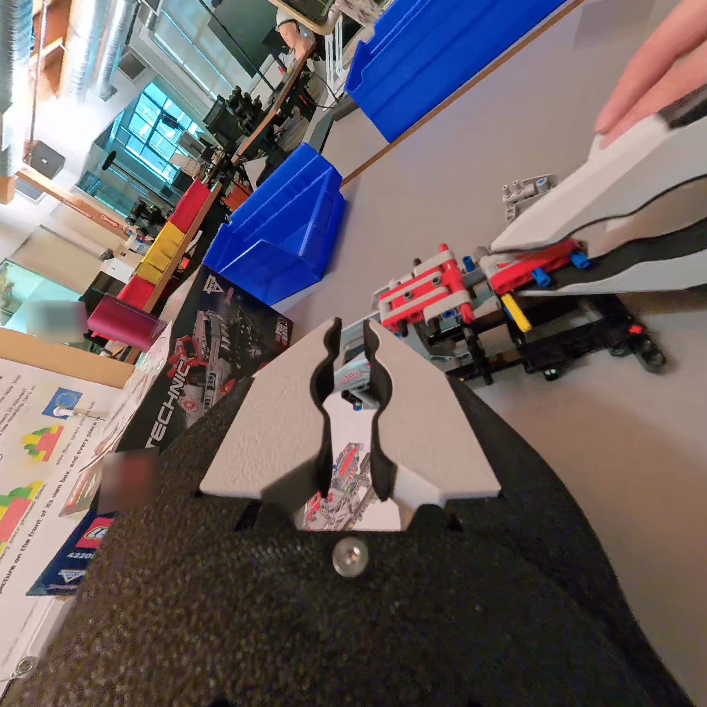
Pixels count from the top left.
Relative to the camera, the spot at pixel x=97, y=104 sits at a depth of 495 cm.
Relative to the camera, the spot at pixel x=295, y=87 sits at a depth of 293 cm.
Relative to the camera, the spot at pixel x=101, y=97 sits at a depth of 497 cm.
